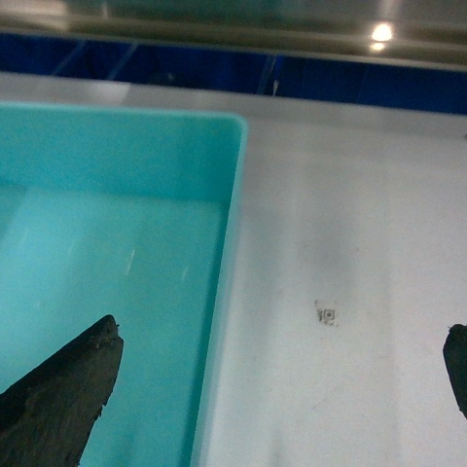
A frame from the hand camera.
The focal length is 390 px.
Input: how far is the turquoise bin off the gripper centerline, left or right? Use metres.
Output: Left 0.172 metres.
Input: What's the approach distance from the fingertips to the turquoise bin? Use metres.
Output: Around 0.240 metres.
